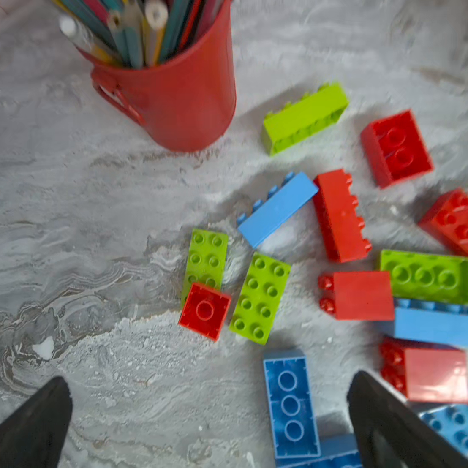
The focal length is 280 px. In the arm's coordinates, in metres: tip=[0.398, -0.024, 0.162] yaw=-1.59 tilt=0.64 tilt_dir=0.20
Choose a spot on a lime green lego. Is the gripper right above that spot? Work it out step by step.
Lime green lego: at (266, 279)
Spot straight below the gripper: (233, 323)
Error right in the image ≈ 0.027 m
Error up in the image ≈ 0.033 m
Image right, in the arm's axes = (cos(yaw), sin(yaw)) = (cos(-1.59), sin(-1.59)) = (-0.019, -1.000)
Image up, in the arm's axes = (-sin(yaw), cos(yaw)) = (1.000, -0.019)
Move = error right × image right + error up × image up = 0.027 × (-0.019, -1.000) + 0.033 × (1.000, -0.019) = (0.032, -0.028) m
Goal = tip + move = (0.398, -0.024) + (0.032, -0.028) = (0.430, -0.052) m
Distance to move = √(0.032² + (-0.028)²) = 0.043 m
Lined up (within 0.02 m)? 0.043 ≥ 0.02, so no
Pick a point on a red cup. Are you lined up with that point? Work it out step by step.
Red cup: at (179, 98)
Spot straight below the gripper: (233, 323)
Error right in the image ≈ -0.027 m
Error up in the image ≈ 0.140 m
Image right, in the arm's axes = (cos(yaw), sin(yaw)) = (cos(-1.59), sin(-1.59)) = (-0.019, -1.000)
Image up, in the arm's axes = (-sin(yaw), cos(yaw)) = (1.000, -0.019)
Move = error right × image right + error up × image up = -0.027 × (-0.019, -1.000) + 0.140 × (1.000, -0.019) = (0.141, 0.024) m
Goal = tip + move = (0.398, -0.024) + (0.141, 0.024) = (0.539, 0.000) m
Distance to move = √(0.141² + 0.024²) = 0.143 m
Lined up (within 0.02 m)? 0.143 ≥ 0.02, so no
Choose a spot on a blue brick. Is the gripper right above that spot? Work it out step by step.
Blue brick: at (289, 199)
Spot straight below the gripper: (233, 323)
Error right in the image ≈ 0.045 m
Error up in the image ≈ 0.089 m
Image right, in the arm's axes = (cos(yaw), sin(yaw)) = (cos(-1.59), sin(-1.59)) = (-0.019, -1.000)
Image up, in the arm's axes = (-sin(yaw), cos(yaw)) = (1.000, -0.019)
Move = error right × image right + error up × image up = 0.045 × (-0.019, -1.000) + 0.089 × (1.000, -0.019) = (0.088, -0.047) m
Goal = tip + move = (0.398, -0.024) + (0.088, -0.047) = (0.486, -0.071) m
Distance to move = √(0.088² + (-0.047)²) = 0.100 m
Lined up (within 0.02 m)? 0.100 ≥ 0.02, so no
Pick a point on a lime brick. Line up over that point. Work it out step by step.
Lime brick: at (306, 118)
Spot straight below the gripper: (233, 323)
Error right in the image ≈ 0.061 m
Error up in the image ≈ 0.148 m
Image right, in the arm's axes = (cos(yaw), sin(yaw)) = (cos(-1.59), sin(-1.59)) = (-0.019, -1.000)
Image up, in the arm's axes = (-sin(yaw), cos(yaw)) = (1.000, -0.019)
Move = error right × image right + error up × image up = 0.061 × (-0.019, -1.000) + 0.148 × (1.000, -0.019) = (0.147, -0.064) m
Goal = tip + move = (0.398, -0.024) + (0.147, -0.064) = (0.545, -0.088) m
Distance to move = √(0.147² + (-0.064)²) = 0.160 m
Lined up already (within 0.02 m)? 0.160 ≥ 0.02, so no
